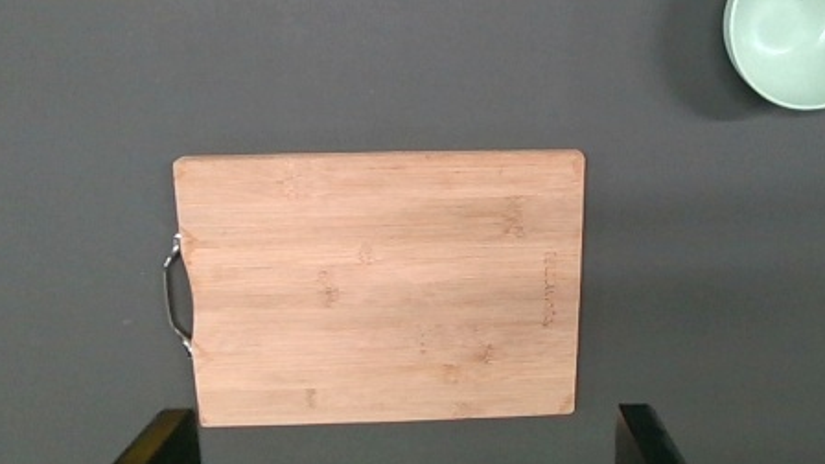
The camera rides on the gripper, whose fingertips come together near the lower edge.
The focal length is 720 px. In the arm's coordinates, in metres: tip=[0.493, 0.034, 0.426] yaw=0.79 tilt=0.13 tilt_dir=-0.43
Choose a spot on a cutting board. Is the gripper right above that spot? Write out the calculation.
Cutting board: pixel (376, 284)
Where the gripper would land: (418, 148)
Gap right in the image ~ -0.039 m
Gap up in the image ~ -0.114 m
Image right, in the arm's axes = (cos(yaw), sin(yaw)) = (cos(0.79), sin(0.79)) = (0.704, 0.710)
Image up, in the arm's axes = (-sin(yaw), cos(yaw)) = (-0.710, 0.704)
Move = gap right * image right + gap up * image up = -0.039 * (0.704, 0.710) + (-0.114) * (-0.710, 0.704) = (0.053, -0.108) m
New position = tip + move = (0.493, 0.034) + (0.053, -0.108) = (0.546, -0.074) m
Length of the move = sqrt(0.053**2 + (-0.108)**2) = 0.120 m
Lined up (within 0.02 m)? 0.120 >= 0.02, so no
